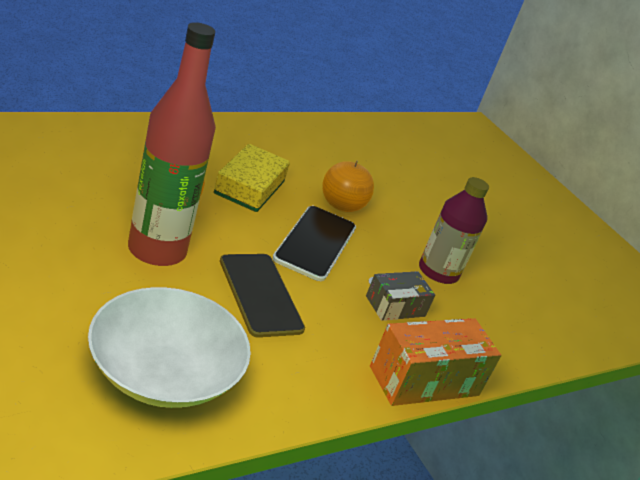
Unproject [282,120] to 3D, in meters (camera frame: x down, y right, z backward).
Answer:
(-0.207, -0.065, -1.424)

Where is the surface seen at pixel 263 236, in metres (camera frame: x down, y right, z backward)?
(-0.005, -0.078, -1.134)

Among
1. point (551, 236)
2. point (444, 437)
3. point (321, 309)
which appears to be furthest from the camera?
point (444, 437)

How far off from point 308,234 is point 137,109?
1.938 m

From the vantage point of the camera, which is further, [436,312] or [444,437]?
[444,437]

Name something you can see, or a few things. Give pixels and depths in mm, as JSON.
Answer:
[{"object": "phone", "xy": [315, 243], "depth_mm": 1140}]

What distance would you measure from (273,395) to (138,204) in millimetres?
285

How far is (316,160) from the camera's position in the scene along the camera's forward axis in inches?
52.92

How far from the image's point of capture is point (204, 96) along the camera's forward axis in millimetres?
921

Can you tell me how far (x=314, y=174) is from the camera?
51.43 inches

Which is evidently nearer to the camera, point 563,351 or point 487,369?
point 487,369

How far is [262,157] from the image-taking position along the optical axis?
122.9cm

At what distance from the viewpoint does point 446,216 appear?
43.92 inches

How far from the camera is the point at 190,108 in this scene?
913mm

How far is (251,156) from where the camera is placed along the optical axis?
1223 millimetres

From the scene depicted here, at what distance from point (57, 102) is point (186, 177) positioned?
6.713 ft

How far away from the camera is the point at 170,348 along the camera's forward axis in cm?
91.0

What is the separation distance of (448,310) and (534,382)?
14.8cm
